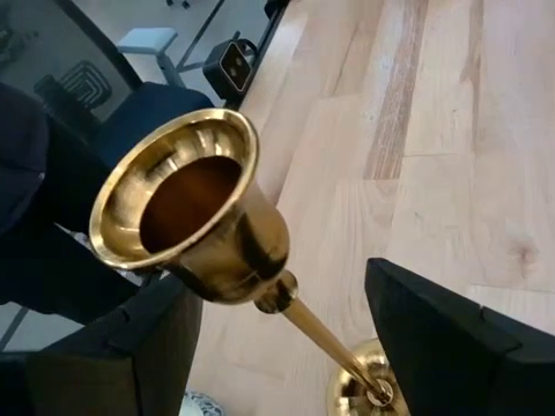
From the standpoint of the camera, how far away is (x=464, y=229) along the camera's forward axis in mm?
240

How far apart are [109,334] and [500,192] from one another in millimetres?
250

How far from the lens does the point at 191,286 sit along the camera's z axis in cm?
6.1

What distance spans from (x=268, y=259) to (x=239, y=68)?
1.310 ft

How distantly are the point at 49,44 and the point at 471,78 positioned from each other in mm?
1193

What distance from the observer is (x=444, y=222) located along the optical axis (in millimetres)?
248

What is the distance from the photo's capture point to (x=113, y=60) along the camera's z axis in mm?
1205

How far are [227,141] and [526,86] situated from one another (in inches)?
11.65

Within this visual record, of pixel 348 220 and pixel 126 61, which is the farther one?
pixel 126 61

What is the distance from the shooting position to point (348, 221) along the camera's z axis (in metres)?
0.279

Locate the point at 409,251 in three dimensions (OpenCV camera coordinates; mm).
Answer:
(84, 28, 246)

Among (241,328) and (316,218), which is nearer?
(241,328)

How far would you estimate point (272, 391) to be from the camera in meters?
0.232

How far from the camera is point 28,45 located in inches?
40.19

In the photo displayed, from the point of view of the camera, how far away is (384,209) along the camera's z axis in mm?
271

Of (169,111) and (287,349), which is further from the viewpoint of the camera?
(169,111)

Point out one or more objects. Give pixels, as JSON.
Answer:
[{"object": "cup", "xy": [274, 297]}]

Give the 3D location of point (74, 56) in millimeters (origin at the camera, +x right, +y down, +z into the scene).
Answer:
(-639, -479, 1115)
